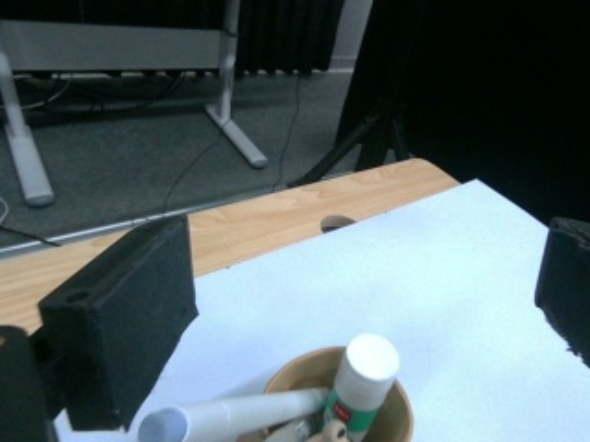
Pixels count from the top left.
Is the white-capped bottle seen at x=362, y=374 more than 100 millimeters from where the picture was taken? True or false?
True.
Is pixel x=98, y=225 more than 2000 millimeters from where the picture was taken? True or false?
False.
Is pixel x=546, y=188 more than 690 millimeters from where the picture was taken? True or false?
True.
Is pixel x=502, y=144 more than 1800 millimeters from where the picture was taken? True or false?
False.
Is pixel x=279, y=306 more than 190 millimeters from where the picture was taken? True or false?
True.
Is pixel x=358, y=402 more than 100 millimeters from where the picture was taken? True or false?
True.
